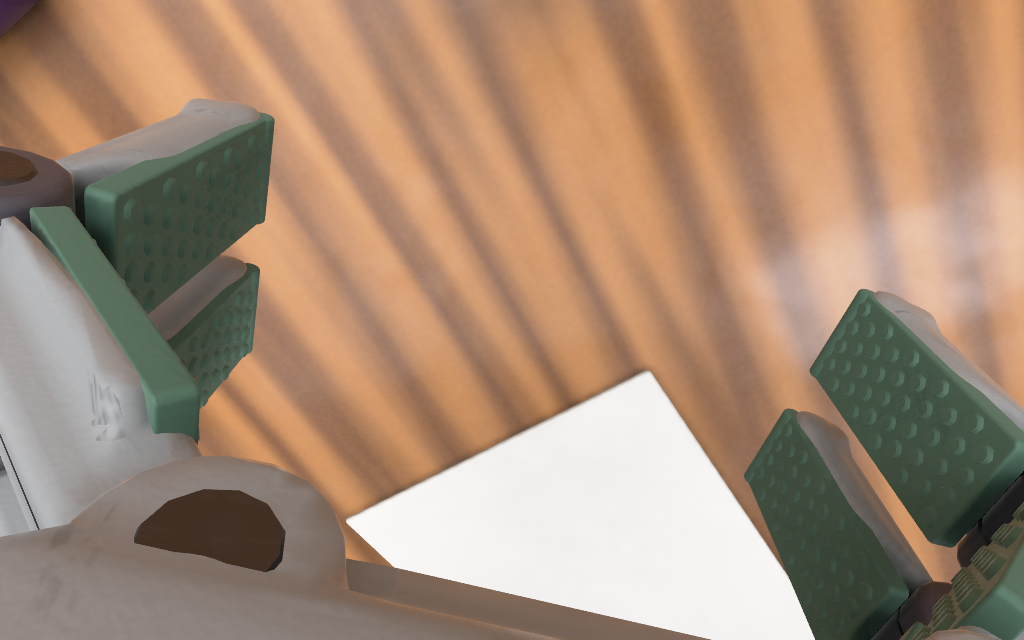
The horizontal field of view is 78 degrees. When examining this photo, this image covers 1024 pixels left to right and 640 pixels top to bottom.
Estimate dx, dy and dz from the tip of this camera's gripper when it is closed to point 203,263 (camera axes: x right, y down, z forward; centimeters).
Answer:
(-5.4, -0.9, -2.9)

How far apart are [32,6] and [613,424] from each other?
0.243m

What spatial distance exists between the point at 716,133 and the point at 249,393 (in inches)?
8.19

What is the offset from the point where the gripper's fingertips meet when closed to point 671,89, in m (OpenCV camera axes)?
(0.044, -0.072, 0.072)

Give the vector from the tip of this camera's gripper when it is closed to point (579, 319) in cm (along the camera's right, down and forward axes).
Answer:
(2.0, 0.0, 11.4)

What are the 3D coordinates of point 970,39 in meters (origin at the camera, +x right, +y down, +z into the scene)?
(0.137, -0.084, 0.190)

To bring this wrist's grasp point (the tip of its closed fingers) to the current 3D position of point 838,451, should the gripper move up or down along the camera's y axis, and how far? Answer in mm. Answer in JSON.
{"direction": "down", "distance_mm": 26}

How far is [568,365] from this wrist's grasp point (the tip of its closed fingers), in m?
0.127

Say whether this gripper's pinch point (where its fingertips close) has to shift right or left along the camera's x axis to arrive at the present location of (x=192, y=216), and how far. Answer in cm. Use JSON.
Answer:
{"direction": "left", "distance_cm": 5.1}

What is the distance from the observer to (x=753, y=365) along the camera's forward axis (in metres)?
0.249

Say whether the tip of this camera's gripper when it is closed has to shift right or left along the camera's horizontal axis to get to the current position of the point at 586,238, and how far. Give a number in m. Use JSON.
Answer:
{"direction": "right", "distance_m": 0.021}

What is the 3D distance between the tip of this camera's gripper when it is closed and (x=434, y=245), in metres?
0.111

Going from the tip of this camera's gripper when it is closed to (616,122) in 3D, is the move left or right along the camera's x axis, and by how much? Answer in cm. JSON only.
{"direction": "right", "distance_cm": 2.8}

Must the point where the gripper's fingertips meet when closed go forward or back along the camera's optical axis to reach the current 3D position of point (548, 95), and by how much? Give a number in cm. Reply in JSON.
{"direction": "forward", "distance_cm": 7.5}

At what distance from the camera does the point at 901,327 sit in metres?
0.109

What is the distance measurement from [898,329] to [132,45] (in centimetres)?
22.7

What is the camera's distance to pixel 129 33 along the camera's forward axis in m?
0.200

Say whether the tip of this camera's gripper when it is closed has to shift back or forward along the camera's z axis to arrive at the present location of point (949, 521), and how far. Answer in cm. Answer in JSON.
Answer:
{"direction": "back", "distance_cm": 3.9}

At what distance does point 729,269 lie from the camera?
0.755ft

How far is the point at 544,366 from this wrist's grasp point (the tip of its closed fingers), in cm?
12.7
